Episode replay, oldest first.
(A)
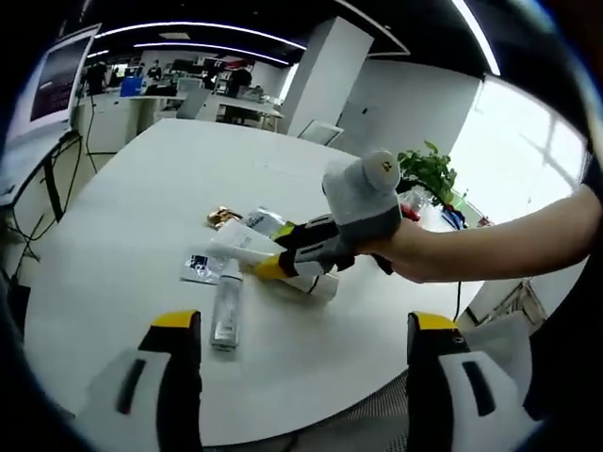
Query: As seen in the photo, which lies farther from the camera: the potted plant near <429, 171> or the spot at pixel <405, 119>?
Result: spot at pixel <405, 119>
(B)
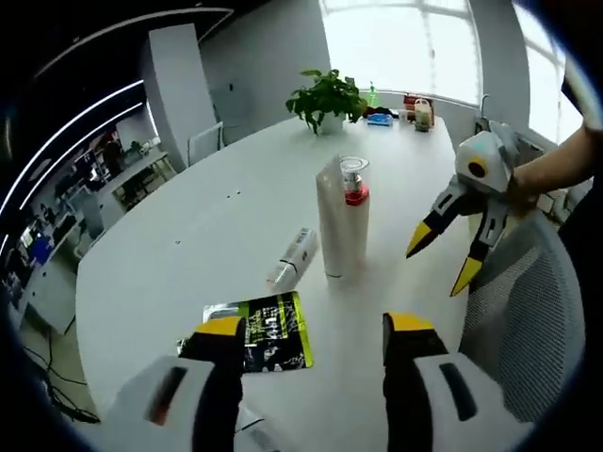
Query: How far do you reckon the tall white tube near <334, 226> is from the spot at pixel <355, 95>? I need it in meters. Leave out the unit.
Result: 0.8
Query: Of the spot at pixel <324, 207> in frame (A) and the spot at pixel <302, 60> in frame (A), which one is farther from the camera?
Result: spot at pixel <302, 60> in frame (A)
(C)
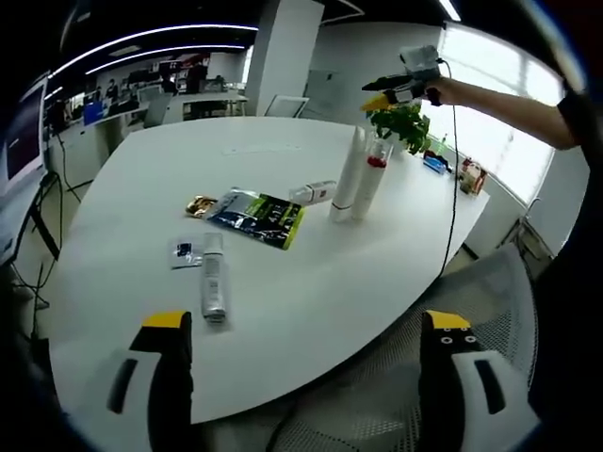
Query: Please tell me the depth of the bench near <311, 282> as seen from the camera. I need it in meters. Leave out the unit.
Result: 0.3
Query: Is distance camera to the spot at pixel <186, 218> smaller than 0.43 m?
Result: Yes.
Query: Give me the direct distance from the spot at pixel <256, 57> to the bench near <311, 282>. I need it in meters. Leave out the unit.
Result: 3.2
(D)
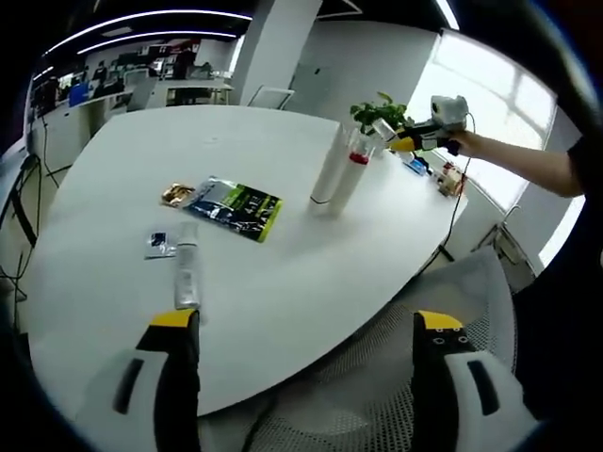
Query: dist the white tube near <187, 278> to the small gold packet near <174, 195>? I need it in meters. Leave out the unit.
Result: 0.2
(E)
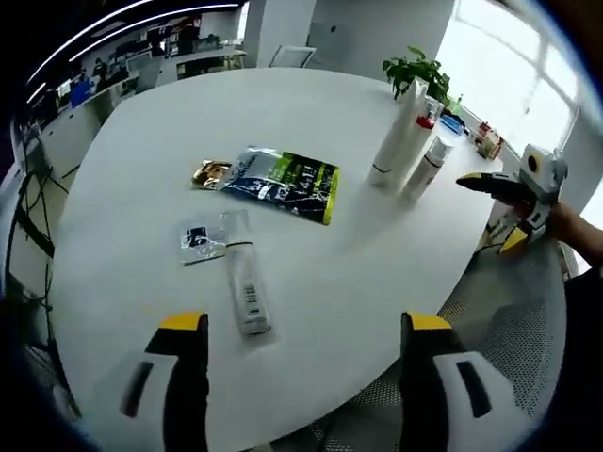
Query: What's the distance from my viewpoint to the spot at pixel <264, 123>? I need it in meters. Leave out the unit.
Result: 0.4
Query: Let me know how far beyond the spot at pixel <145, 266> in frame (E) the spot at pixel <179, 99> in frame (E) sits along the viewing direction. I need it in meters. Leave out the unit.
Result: 0.3
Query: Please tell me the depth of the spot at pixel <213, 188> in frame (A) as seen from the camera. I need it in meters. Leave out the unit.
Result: 0.4
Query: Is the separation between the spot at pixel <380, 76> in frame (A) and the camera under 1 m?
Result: No.
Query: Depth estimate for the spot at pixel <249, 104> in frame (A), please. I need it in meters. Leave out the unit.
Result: 2.3
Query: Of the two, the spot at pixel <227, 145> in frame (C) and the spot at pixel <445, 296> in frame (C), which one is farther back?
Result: spot at pixel <227, 145> in frame (C)
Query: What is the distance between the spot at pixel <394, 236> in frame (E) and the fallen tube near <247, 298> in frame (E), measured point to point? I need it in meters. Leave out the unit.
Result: 0.2
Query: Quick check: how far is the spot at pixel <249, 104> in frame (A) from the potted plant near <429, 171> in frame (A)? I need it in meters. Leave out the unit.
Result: 2.5
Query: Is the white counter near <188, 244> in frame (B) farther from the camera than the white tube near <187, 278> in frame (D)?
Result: Yes.
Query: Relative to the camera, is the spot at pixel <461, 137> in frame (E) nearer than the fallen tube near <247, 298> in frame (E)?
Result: No.
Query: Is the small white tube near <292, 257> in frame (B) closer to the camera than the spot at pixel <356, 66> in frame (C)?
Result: Yes.
